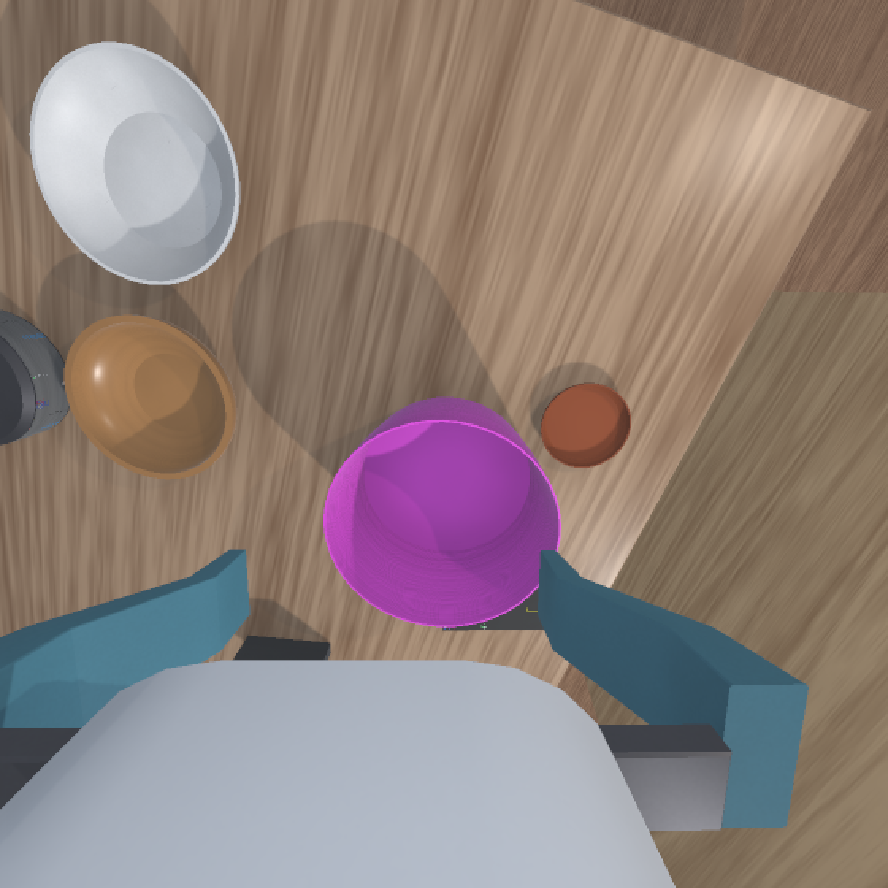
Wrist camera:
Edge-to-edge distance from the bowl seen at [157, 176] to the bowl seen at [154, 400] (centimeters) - 1.9 centimetres
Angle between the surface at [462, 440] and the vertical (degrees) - 90°
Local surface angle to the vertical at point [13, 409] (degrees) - 89°
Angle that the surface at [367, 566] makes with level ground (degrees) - 86°
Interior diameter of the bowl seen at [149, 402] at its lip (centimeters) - 9.7 centimetres
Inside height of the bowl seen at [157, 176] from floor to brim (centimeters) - 2.2 centimetres
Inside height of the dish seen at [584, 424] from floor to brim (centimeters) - 0.7 centimetres
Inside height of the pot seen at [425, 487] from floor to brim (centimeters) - 7.0 centimetres
